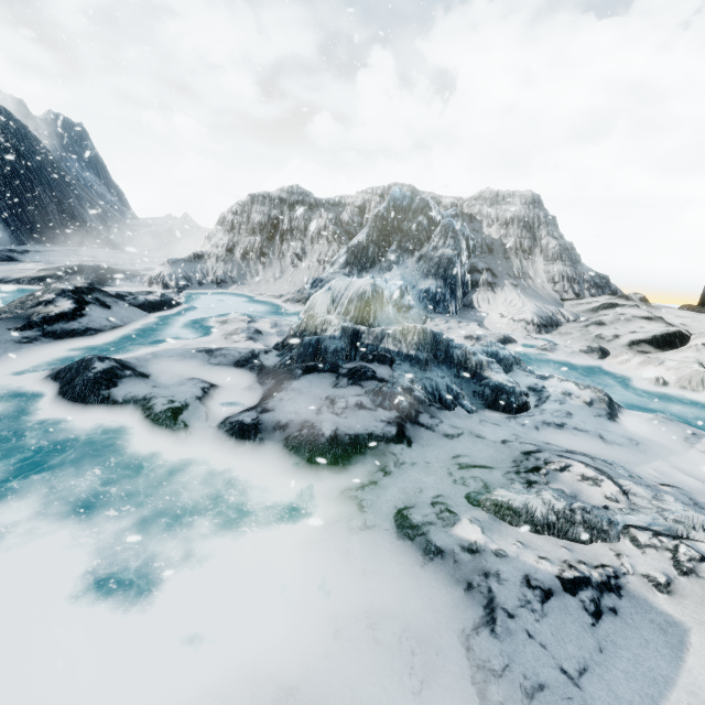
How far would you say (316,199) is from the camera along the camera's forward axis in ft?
64.2

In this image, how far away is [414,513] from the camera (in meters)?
3.49

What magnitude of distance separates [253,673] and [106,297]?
10938mm

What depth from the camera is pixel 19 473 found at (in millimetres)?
4223

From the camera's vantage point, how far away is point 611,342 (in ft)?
34.0

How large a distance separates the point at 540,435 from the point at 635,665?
328 cm

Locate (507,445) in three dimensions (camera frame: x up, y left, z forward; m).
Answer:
(-1.27, -2.12, 4.82)

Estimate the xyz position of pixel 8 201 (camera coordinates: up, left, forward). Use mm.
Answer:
(11058, 25131, 25734)

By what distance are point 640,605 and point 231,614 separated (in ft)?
10.4

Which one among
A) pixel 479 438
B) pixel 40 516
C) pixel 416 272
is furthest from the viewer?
pixel 416 272

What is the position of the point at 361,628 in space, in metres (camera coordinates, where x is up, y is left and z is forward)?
(-2.05, -0.07, 2.61)

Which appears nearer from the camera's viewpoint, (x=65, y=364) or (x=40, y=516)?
(x=40, y=516)

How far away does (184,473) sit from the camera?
4355 mm

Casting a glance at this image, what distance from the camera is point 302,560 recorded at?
10.5ft

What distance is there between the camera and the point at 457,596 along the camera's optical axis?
9.20ft

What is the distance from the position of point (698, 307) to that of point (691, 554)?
15.5 metres

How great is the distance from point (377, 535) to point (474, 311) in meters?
12.1

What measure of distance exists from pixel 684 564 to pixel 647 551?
0.24 m

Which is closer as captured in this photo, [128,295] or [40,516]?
[40,516]

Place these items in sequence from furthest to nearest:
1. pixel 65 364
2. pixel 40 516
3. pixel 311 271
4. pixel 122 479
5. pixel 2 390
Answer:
pixel 311 271 > pixel 65 364 > pixel 2 390 > pixel 122 479 > pixel 40 516

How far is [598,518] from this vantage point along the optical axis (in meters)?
3.33

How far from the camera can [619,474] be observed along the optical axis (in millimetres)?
4340

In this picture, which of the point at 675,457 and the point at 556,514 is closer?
the point at 556,514
